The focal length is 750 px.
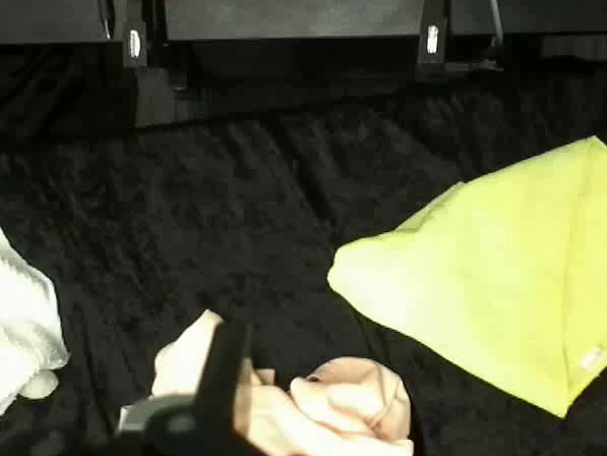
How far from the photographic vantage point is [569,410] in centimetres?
49.5

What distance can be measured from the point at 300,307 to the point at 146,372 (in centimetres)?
12.6

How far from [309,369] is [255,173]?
0.144 m

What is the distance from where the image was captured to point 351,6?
1.878ft

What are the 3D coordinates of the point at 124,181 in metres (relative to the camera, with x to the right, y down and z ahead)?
(-0.129, -0.033, 0.542)

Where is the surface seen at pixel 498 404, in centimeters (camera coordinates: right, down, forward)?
(13.3, 12.1, 50.4)

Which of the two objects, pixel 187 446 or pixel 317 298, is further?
pixel 317 298

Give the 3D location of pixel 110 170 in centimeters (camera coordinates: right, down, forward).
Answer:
(-14.0, -4.1, 54.3)

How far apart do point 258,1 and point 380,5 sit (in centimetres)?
9.5

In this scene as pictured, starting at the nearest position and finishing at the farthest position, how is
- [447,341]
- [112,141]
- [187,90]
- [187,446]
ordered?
[187,446] < [447,341] < [112,141] < [187,90]

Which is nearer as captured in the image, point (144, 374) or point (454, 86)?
point (454, 86)

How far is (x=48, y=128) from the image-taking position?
1.434 meters

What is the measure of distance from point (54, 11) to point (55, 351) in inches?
11.05

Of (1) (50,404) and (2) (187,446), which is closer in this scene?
(2) (187,446)

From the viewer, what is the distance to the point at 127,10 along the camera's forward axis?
22.65 inches

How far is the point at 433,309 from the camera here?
45.9 centimetres

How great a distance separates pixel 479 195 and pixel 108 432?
0.323 metres

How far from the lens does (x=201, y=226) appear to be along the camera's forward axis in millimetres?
535

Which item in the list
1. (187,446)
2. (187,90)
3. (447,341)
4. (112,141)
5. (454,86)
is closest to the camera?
(187,446)

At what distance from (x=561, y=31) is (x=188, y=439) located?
519 mm

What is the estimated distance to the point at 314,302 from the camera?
0.523 metres

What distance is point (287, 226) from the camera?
1.719ft

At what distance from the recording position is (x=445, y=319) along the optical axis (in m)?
0.460
